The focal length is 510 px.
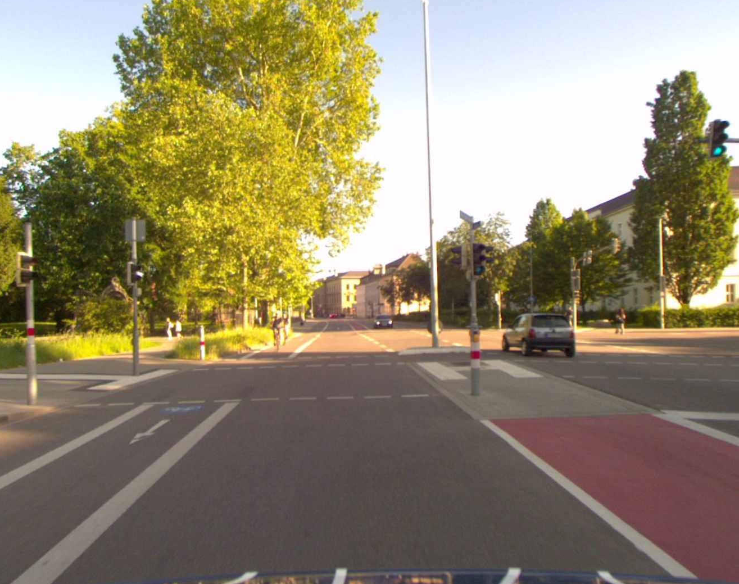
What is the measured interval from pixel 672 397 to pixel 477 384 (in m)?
3.53

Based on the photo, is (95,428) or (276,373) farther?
(276,373)

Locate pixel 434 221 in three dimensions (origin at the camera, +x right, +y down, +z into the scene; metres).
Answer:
(2.31, -2.55, 19.03)

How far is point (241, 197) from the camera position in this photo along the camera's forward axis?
33.6 meters

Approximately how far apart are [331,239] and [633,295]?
3812 centimetres

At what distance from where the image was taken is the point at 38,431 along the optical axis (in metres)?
7.72

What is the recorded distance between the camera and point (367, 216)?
44.8 meters

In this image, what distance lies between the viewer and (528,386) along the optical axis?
1057cm

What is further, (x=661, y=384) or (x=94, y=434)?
(x=661, y=384)

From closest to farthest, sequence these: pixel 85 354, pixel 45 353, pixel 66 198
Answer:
pixel 45 353 < pixel 85 354 < pixel 66 198

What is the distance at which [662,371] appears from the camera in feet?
44.4

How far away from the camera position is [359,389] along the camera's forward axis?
10787 millimetres

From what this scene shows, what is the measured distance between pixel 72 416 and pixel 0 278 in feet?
87.9

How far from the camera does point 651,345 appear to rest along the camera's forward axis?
23.0 m

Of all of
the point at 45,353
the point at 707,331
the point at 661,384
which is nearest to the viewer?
the point at 661,384

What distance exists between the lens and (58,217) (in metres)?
43.1

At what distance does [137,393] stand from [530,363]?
10.4m

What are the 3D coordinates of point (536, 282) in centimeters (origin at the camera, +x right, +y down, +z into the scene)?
(1622, -80, 5130)

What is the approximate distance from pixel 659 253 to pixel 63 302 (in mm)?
55738

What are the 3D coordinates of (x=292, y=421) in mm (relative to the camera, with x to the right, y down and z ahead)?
(-1238, 2044, 7907)

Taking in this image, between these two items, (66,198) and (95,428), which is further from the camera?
(66,198)

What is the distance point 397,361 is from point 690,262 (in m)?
35.3

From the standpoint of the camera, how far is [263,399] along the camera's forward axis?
9854 millimetres
